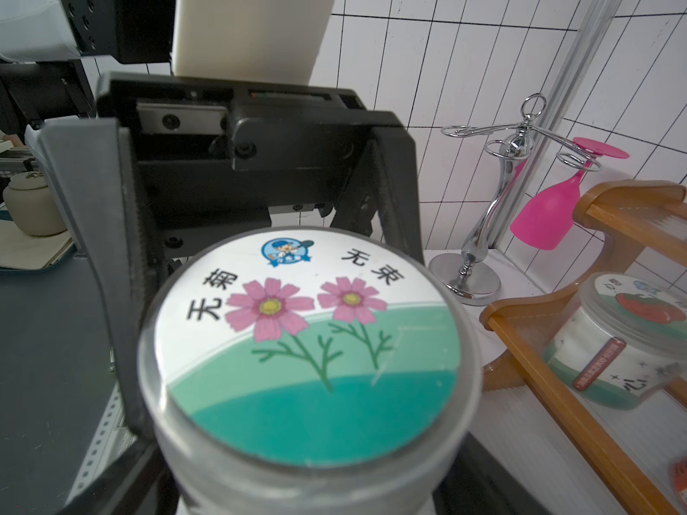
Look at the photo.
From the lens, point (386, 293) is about 7 cm away.
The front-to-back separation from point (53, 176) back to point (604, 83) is 55 cm.
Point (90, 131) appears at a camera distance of 7 cm.
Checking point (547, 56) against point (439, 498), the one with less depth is point (439, 498).
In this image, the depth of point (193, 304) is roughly 6 cm.
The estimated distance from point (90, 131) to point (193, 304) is 6 cm.
